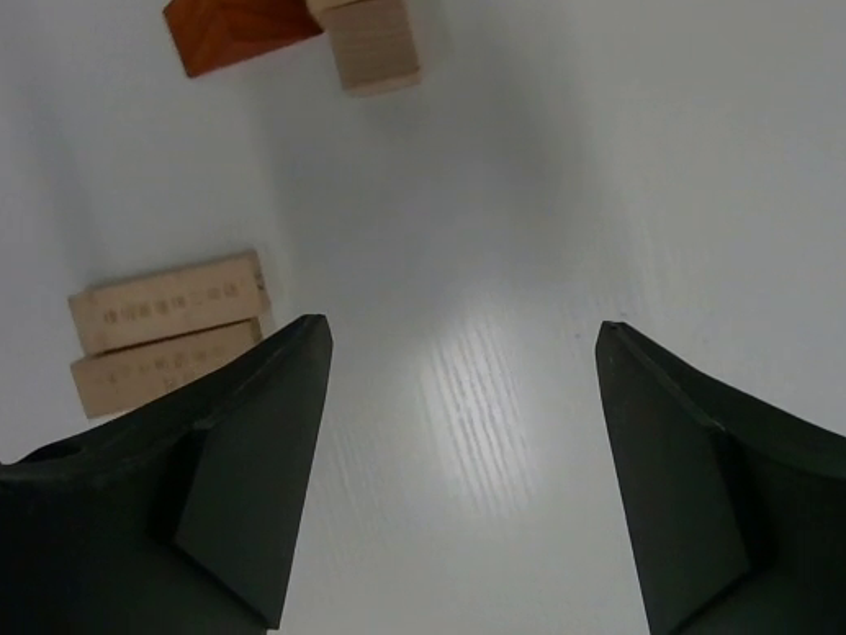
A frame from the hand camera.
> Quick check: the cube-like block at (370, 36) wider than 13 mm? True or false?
True
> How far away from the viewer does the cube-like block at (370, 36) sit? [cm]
Roughly 23.7 cm
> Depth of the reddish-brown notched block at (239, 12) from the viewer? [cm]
Roughly 23.8 cm
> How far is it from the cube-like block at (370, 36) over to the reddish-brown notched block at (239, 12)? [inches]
Roughly 2.0 in
